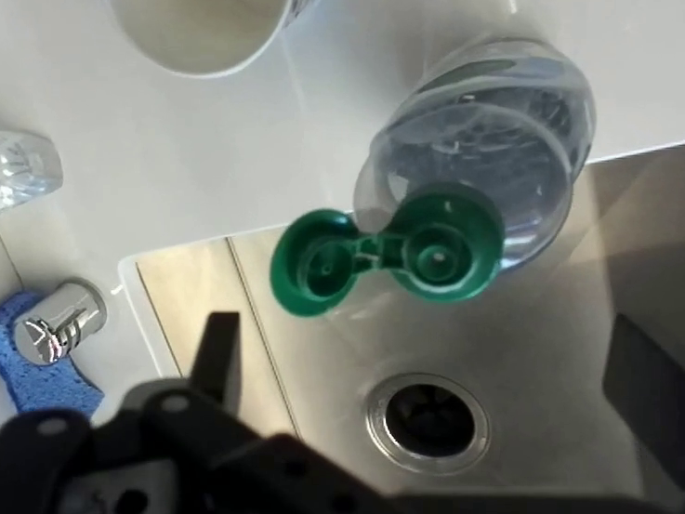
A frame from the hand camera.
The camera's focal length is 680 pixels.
Please report the distance between the lens and the point at (478, 13). Use centimetres.
35.8 centimeters

Estimate the true distance between the point at (641, 475) and the point at (478, 13). Use centimetres.
47.7 centimeters

Looking at this photo, is the point at (476, 170) or the point at (641, 475) farther from where the picture was taken?
the point at (641, 475)

hey which is further back, the point at (146, 496) or the point at (309, 254)
the point at (309, 254)

What's the range from the camera to the point at (247, 256), in centimetres?
64.5 centimeters

what depth is the point at (603, 260) at
Use centimetres.
56.8 centimeters

